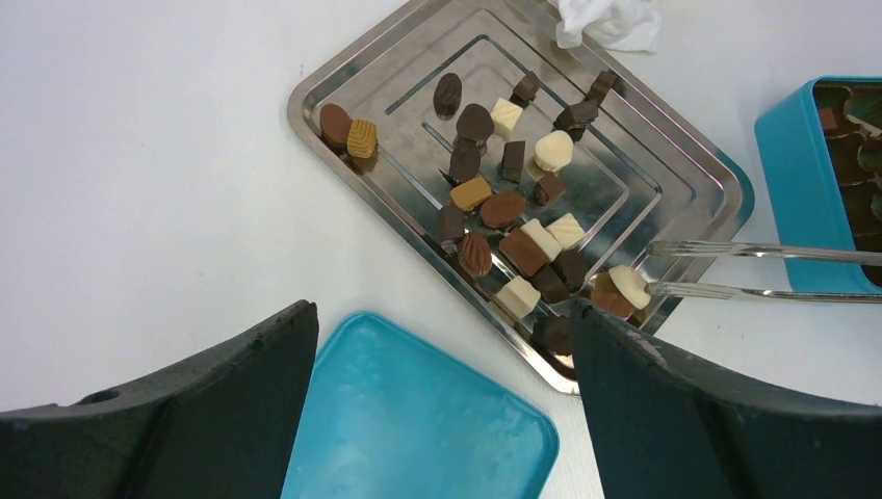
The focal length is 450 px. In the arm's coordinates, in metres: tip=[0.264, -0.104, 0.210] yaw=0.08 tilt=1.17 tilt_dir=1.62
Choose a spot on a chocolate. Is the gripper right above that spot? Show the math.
Chocolate: at (448, 90)
Going straight down, the gripper lands at: (427, 349)
Gap right in the image ≈ 0.017 m
Gap up in the image ≈ 0.214 m
Image right, in the arm's axes = (cos(yaw), sin(yaw)) = (cos(0.08), sin(0.08)) = (0.997, 0.080)
Image up, in the arm's axes = (-sin(yaw), cos(yaw)) = (-0.080, 0.997)
Move = gap right × image right + gap up × image up = 0.017 × (0.997, 0.080) + 0.214 × (-0.080, 0.997) = (0.000, 0.215) m
Target = tip + move = (0.264, -0.104) + (0.000, 0.215) = (0.264, 0.111) m
Length of the move = √(0.000² + 0.215²) = 0.215 m
Lined up (within 0.02 m)? 0.215 ≥ 0.02, so no
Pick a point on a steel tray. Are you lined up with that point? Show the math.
Steel tray: at (656, 187)
Going straight down, the gripper lands at: (427, 349)
Gap right in the image ≈ 0.201 m
Gap up in the image ≈ 0.137 m
Image right, in the arm's axes = (cos(yaw), sin(yaw)) = (cos(0.08), sin(0.08)) = (0.997, 0.080)
Image up, in the arm's axes = (-sin(yaw), cos(yaw)) = (-0.080, 0.997)
Move = gap right × image right + gap up × image up = 0.201 × (0.997, 0.080) + 0.137 × (-0.080, 0.997) = (0.189, 0.153) m
Target = tip + move = (0.264, -0.104) + (0.189, 0.153) = (0.453, 0.049) m
Length of the move = √(0.189² + 0.153²) = 0.243 m
Lined up (within 0.02 m)? 0.243 ≥ 0.02, so no
